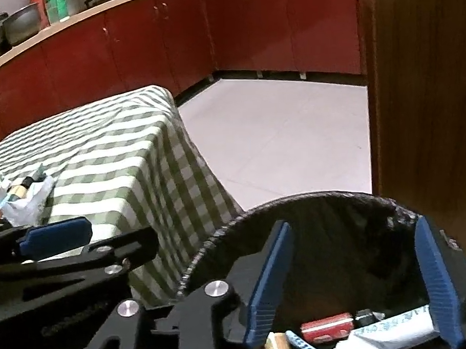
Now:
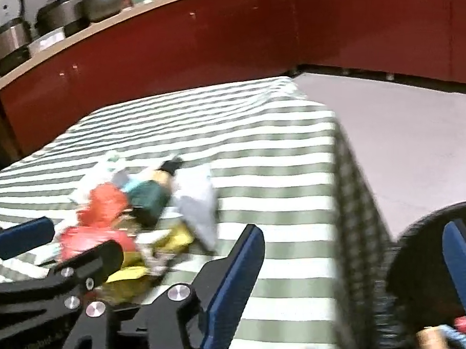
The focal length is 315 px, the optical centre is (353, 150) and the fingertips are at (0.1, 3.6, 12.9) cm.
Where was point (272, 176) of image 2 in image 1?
[92, 183]
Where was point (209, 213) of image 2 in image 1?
[34, 220]
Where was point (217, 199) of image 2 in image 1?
[46, 207]
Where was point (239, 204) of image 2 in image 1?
[61, 210]
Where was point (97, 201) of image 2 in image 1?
out of view
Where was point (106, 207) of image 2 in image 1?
out of view
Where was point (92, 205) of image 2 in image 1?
out of view
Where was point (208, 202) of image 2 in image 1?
[33, 210]
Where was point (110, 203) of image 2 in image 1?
out of view
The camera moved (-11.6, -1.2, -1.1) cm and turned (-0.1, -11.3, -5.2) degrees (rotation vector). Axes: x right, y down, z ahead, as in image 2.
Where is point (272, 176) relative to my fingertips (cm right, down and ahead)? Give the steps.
Same point in image 1: (92, 183)
Lens distortion: too large to triangulate
Estimated depth ≈ 25.1 cm
Right of the camera = (x - centre x) * depth / focal length = (272 - 353) * 25.1 / 315 = -6.5 cm
Down from the camera = (y - centre y) * depth / focal length = (176 - 150) * 25.1 / 315 = 2.1 cm
Offset = (right, down, depth) - fingertips = (-6.5, 2.1, 25.1) - (0.1, 3.6, 12.9) = (-6.6, -1.5, 12.2) cm
If I closed now, would that point be between the fingertips? no
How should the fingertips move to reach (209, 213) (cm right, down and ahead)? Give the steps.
Same point in image 1: (34, 220)
Lens distortion: too large to triangulate
Estimated depth ≈ 18.9 cm
Right of the camera ≈ -9.5 cm
Down from the camera ≈ 4.1 cm
Offset = (right, down, depth) - fingertips = (-9.5, 4.1, 18.9) - (0.1, 3.6, 12.9) = (-9.6, 0.5, 6.0) cm
If I closed now, would that point be between the fingertips? no
